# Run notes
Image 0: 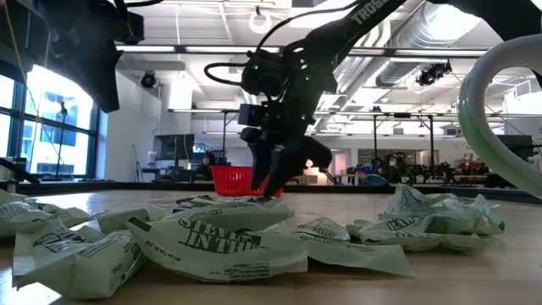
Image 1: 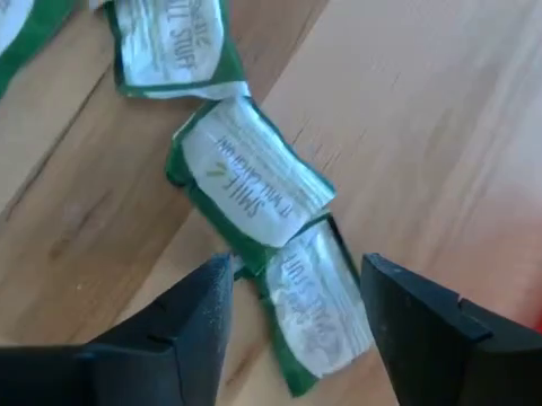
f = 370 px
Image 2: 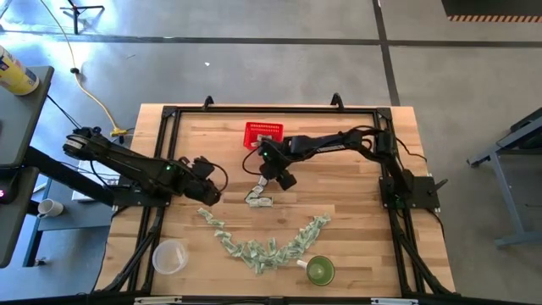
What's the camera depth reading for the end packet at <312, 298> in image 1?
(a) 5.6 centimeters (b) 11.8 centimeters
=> b
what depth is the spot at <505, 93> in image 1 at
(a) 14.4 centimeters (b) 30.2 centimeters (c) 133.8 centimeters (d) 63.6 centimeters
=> a
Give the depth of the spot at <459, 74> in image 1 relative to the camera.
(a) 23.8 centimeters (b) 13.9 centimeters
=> b
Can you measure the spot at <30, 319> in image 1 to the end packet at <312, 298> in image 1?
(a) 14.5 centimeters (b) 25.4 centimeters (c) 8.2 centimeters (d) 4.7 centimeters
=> c
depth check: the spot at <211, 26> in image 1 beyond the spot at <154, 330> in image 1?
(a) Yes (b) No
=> a
